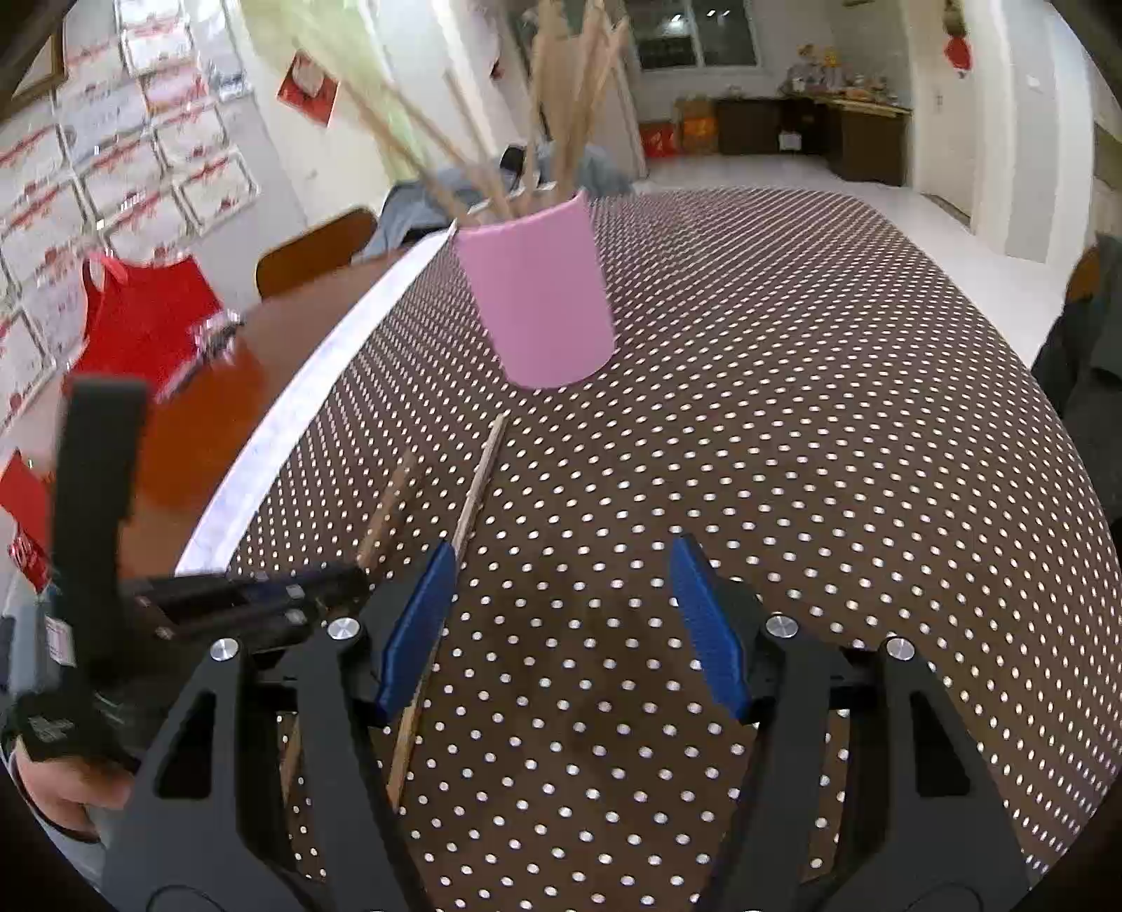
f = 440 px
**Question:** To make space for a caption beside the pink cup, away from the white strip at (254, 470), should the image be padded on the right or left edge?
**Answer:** right

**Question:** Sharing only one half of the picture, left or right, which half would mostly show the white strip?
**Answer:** left

